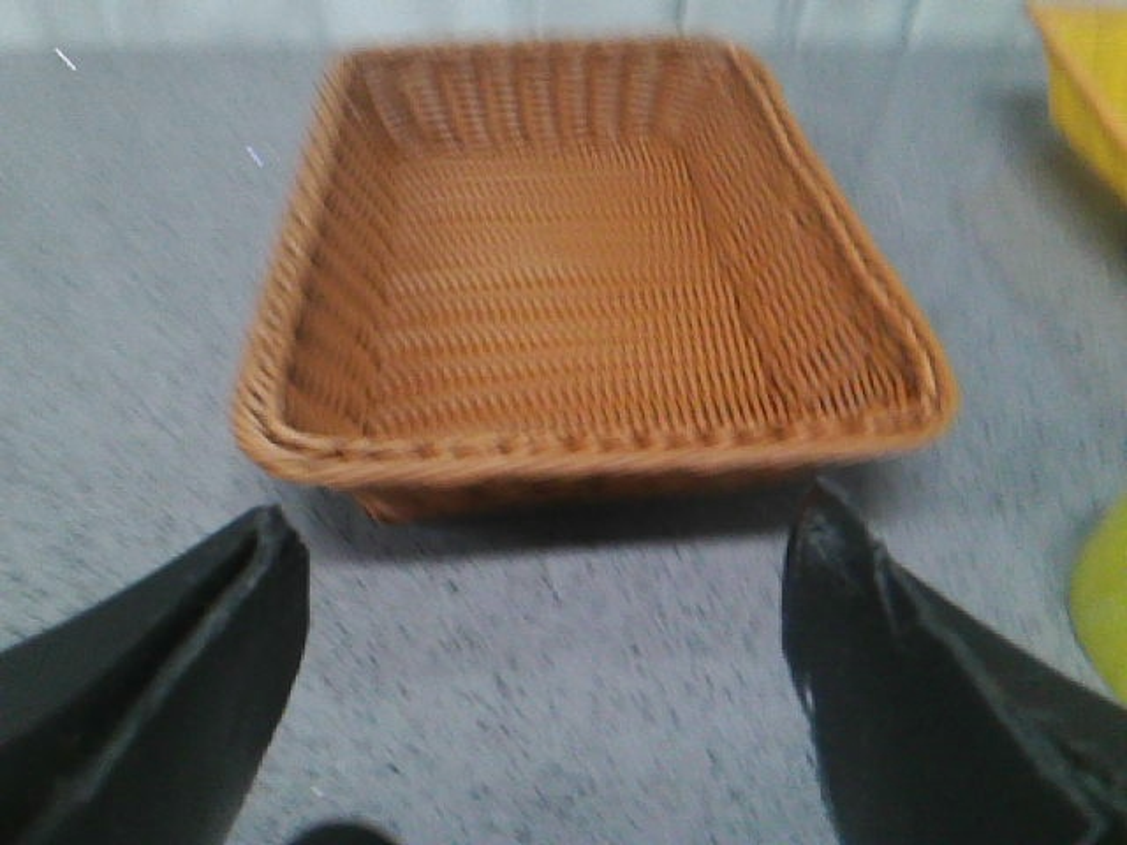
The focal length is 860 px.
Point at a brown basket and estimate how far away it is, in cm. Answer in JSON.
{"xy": [573, 268], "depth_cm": 43.1}
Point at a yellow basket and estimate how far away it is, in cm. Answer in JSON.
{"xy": [1085, 36], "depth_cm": 54.8}
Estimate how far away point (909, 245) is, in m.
0.472
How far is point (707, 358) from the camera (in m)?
0.383
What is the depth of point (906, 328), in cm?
31.4
